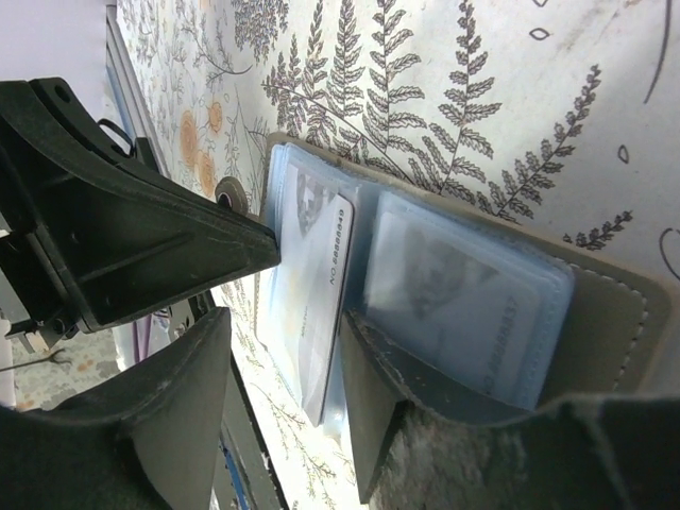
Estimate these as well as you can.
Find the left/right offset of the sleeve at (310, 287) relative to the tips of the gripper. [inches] I'd say 0.4 inches right.
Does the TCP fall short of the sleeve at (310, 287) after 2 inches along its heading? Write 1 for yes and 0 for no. 0
